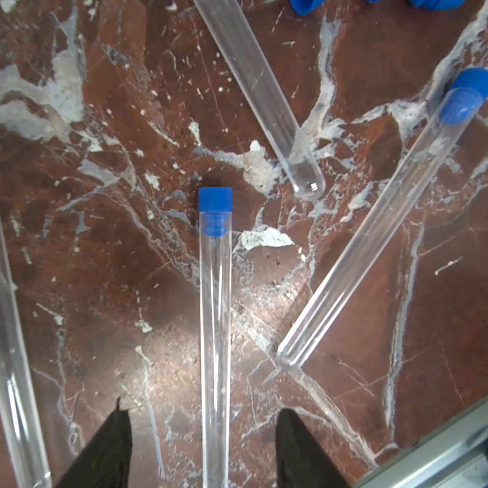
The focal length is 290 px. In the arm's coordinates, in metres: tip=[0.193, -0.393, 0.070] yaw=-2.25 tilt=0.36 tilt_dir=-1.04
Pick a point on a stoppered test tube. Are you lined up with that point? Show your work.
Stoppered test tube: at (213, 317)
Going straight down, the gripper lands at: (187, 348)
Gap right in the picture ≈ 0.014 m
Gap up in the picture ≈ 0.015 m
Picture right, in the arm's axes = (cos(yaw), sin(yaw)) = (cos(-2.25), sin(-2.25)) = (-0.628, -0.778)
Picture up, in the arm's axes = (-sin(yaw), cos(yaw)) = (0.778, -0.628)
Move = gap right * picture right + gap up * picture up = 0.014 * (-0.628, -0.778) + 0.015 * (0.778, -0.628) = (0.003, -0.020) m
Goal = tip + move = (0.193, -0.393) + (0.003, -0.020) = (0.196, -0.413) m
Length of the move = sqrt(0.003^2 + (-0.020)^2) = 0.02022 m
Lined up (within 0.02 m)? 0.02022 >= 0.02, so no
